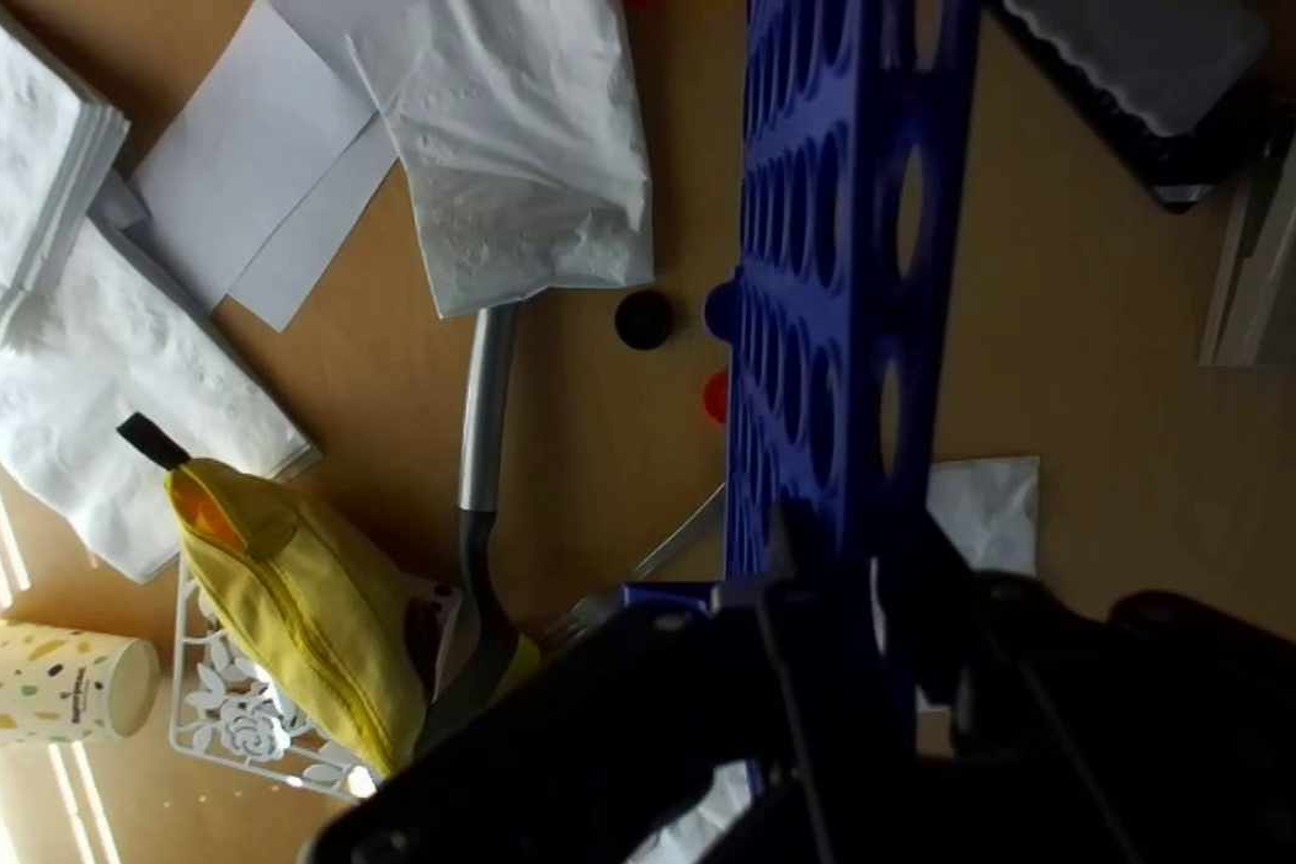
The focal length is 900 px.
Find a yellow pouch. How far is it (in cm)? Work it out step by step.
Pixel: (304, 609)
Opposite edges: (164, 483), (427, 703)
Apparent span = sqrt((427 - 164)^2 + (703 - 483)^2) = 343 px
True span: about 17.9 cm
Depth = focal length * true span / apparent span = 900 * 17.9 / 343 = 47.0 cm
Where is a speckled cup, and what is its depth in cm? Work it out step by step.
Pixel: (27, 682)
Opposite edges: (29, 623), (29, 745)
Apparent span = 745 - 623 = 122 px
True span: about 7.2 cm
Depth = focal length * true span / apparent span = 900 * 7.2 / 122 = 53.1 cm
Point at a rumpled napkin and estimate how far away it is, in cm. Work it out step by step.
Pixel: (526, 174)
Opposite edges: (402, 163), (640, 123)
Apparent span = sqrt((640 - 402)^2 + (163 - 123)^2) = 241 px
True span: about 12.4 cm
Depth = focal length * true span / apparent span = 900 * 12.4 / 241 = 46.3 cm
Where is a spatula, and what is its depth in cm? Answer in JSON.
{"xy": [488, 420], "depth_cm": 47.8}
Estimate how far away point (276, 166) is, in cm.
47.1
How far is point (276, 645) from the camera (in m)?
0.485
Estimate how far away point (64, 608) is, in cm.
57.5
